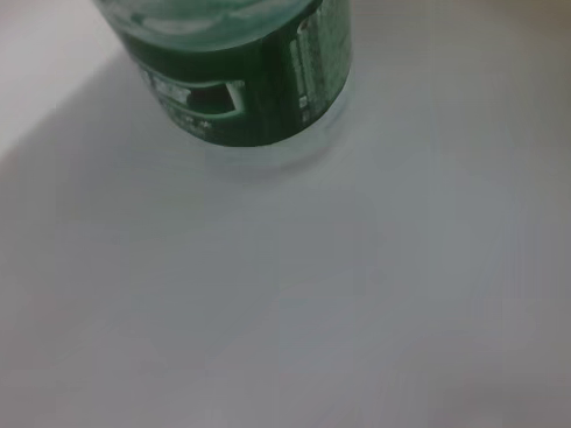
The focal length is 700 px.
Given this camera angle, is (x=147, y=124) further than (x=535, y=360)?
Yes

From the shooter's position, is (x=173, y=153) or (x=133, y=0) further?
(x=173, y=153)

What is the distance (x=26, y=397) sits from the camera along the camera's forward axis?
20.9 cm

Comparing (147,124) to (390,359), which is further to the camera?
(147,124)

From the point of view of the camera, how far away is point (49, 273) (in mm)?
220

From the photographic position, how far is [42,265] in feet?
0.724

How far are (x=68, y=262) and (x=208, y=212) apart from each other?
4.6 centimetres

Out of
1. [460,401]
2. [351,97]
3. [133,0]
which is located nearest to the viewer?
[133,0]

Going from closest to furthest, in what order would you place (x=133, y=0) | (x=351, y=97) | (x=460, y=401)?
(x=133, y=0) → (x=460, y=401) → (x=351, y=97)

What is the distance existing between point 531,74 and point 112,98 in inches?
5.34

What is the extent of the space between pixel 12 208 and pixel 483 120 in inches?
5.96

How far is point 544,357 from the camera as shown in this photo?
0.197 meters

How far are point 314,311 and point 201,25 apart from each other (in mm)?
99

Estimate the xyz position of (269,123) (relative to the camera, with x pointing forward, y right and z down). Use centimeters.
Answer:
(18.1, -0.4, -2.3)

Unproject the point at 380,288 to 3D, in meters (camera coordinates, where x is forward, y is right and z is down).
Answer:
(0.208, 0.028, 0.022)

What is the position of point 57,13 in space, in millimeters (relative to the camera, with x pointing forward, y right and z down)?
(247, -79, -70)

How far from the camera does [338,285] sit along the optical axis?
0.209 m

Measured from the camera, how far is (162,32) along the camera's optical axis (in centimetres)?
14.1

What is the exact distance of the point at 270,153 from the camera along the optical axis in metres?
0.202

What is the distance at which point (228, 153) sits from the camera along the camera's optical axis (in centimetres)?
20.4

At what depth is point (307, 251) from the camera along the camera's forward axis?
0.213 m

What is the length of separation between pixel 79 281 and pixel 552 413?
14.2cm

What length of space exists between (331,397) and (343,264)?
38 mm
